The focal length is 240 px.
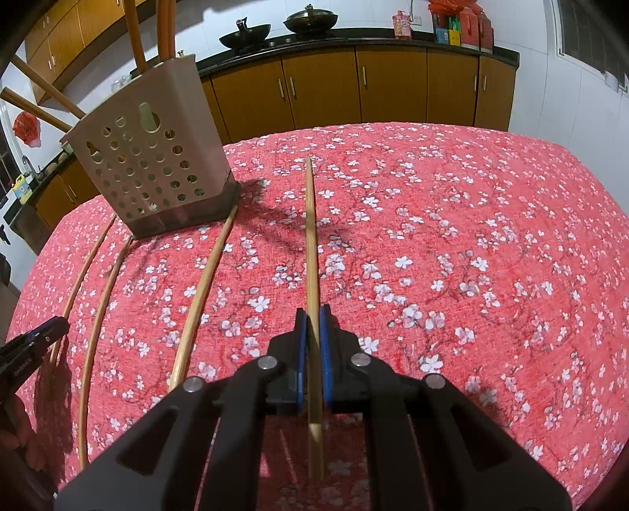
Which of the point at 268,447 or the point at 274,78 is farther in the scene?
the point at 274,78

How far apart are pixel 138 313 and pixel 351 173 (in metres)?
0.23

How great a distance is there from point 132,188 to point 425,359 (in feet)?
0.84

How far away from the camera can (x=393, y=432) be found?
49 millimetres

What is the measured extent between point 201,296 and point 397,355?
125 mm

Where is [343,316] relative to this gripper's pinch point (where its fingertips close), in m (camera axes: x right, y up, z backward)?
(0.015, 0.003, -0.001)

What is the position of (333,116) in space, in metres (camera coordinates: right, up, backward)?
(0.108, 0.774, -1.182)

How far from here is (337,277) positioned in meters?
0.15

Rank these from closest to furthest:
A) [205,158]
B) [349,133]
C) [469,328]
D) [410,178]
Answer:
1. [469,328]
2. [205,158]
3. [410,178]
4. [349,133]

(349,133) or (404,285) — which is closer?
(404,285)

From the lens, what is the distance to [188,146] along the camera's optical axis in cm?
14.9

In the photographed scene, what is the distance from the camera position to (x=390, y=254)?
15.3cm

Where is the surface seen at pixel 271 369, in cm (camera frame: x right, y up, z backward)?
(-1.4, -3.8, -7.5)

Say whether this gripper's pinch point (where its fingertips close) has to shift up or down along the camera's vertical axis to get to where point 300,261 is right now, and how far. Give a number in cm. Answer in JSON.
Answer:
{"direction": "up", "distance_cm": 3.3}

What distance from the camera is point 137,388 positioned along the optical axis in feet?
0.36

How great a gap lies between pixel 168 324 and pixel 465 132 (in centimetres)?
42.3

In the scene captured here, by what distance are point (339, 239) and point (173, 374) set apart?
0.463ft

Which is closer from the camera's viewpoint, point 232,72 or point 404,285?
point 404,285

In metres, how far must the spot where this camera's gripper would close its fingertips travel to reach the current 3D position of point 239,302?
0.05

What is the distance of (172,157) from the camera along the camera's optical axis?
0.502 ft

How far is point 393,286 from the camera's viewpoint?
0.449 ft

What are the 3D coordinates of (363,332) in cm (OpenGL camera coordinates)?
(2.6, -4.0, -12.2)

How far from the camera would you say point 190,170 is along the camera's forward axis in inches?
6.52

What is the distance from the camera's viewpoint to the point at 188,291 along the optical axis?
0.513ft

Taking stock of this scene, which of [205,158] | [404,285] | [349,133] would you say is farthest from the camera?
[349,133]

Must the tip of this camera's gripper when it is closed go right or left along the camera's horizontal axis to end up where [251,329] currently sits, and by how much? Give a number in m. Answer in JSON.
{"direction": "left", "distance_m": 0.037}

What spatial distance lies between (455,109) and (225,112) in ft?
4.53
